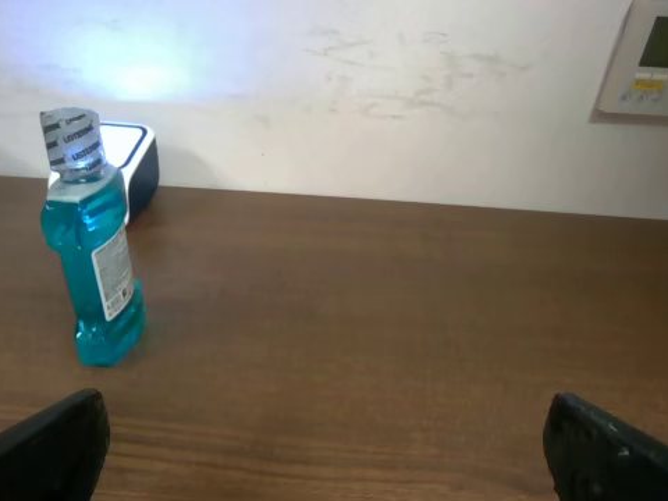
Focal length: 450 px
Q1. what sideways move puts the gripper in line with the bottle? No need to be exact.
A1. About 146 millimeters to the left.

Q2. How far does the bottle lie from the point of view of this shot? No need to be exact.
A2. Somewhere near 272 millimeters.

